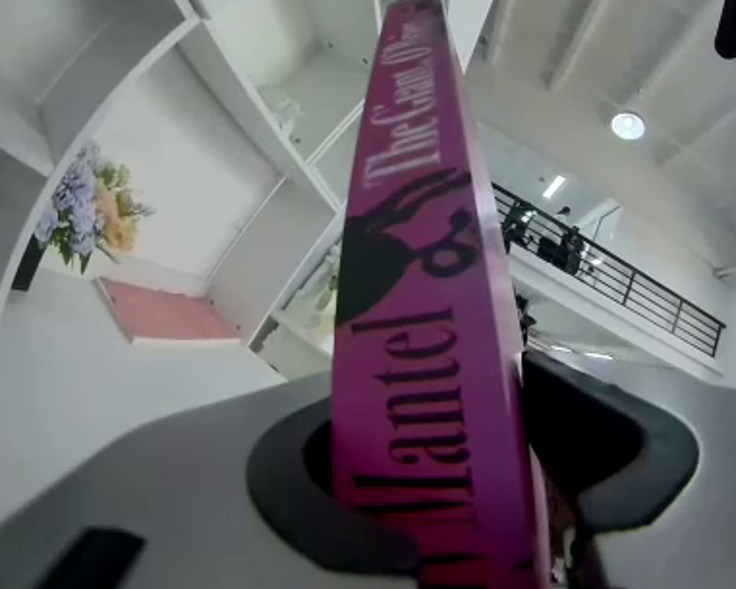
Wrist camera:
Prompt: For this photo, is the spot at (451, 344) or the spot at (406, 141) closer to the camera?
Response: the spot at (451, 344)

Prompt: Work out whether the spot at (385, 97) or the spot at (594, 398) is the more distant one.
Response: the spot at (385, 97)

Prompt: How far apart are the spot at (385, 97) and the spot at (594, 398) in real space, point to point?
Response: 12 centimeters

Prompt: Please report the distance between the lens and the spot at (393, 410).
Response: 7 centimeters

